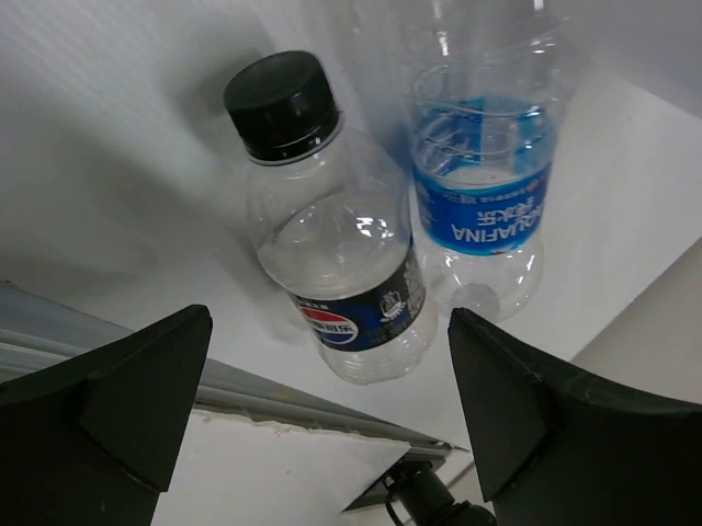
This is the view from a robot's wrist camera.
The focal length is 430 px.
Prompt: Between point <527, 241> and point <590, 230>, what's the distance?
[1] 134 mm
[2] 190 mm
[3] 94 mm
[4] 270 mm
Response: 4

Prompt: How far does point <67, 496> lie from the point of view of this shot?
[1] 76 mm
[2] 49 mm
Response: 1

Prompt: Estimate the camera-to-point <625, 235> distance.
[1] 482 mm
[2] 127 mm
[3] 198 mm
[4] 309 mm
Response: 1

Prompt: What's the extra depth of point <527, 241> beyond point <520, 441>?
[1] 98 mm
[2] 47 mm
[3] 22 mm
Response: 1

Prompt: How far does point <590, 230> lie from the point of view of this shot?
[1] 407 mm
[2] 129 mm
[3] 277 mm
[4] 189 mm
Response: 1

